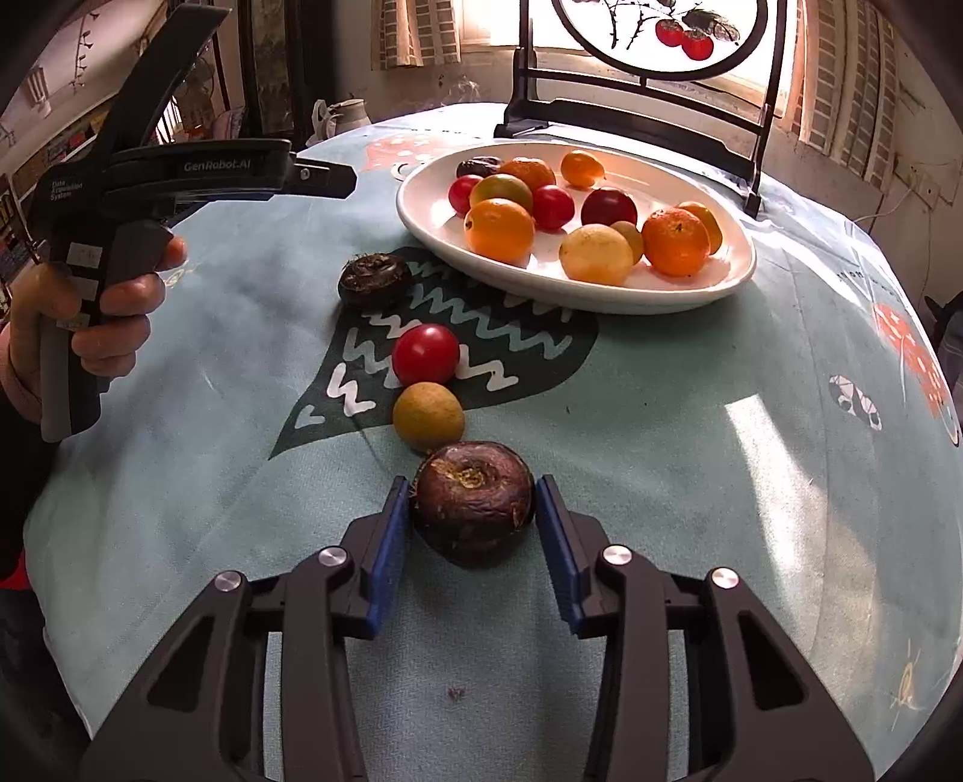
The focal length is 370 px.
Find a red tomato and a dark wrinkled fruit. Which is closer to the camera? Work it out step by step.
Red tomato: at (426, 354), depth ≈ 14.9 cm
Dark wrinkled fruit: at (469, 489), depth ≈ 11.2 cm
Comparison: 11.2 < 14.9
Closer to the camera: dark wrinkled fruit
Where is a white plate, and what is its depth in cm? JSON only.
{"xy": [426, 213], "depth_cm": 23.6}
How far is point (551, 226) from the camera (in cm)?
22.7
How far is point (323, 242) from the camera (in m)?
0.25
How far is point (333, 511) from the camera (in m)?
0.13
